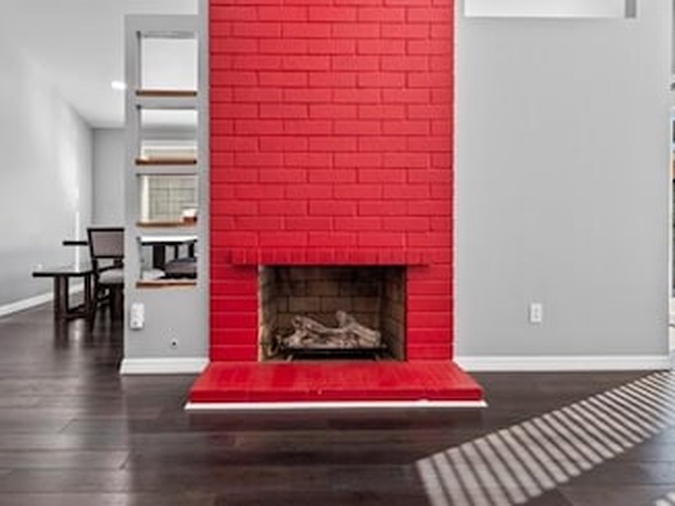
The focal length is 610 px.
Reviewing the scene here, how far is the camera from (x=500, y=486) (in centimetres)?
218

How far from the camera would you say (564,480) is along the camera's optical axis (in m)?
2.25

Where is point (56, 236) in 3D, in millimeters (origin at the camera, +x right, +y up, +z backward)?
(-3477, 216, -7534)

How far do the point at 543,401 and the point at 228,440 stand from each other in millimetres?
1600

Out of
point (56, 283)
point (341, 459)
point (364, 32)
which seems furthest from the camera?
point (56, 283)

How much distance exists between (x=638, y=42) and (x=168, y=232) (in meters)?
3.09

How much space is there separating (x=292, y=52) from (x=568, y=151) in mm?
1778

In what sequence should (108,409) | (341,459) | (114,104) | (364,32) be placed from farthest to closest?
(114,104)
(364,32)
(108,409)
(341,459)

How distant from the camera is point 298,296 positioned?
4.12m

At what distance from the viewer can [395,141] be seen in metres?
3.64

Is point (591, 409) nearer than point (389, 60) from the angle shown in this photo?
Yes

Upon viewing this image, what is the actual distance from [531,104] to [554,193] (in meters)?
0.56

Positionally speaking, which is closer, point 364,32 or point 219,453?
point 219,453

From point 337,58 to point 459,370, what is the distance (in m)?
1.93

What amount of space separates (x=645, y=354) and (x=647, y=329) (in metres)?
0.15

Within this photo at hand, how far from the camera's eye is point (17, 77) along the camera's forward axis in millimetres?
6230

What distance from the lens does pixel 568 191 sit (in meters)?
3.76

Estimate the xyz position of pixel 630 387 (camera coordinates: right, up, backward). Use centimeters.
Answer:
(159, -72, -342)

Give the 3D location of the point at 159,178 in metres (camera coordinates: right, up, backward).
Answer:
(-1.11, 0.47, -3.78)

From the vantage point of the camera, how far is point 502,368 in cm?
377

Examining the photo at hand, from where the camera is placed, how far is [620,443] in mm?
2605

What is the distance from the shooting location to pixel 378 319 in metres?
4.14

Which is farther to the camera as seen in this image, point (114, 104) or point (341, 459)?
point (114, 104)
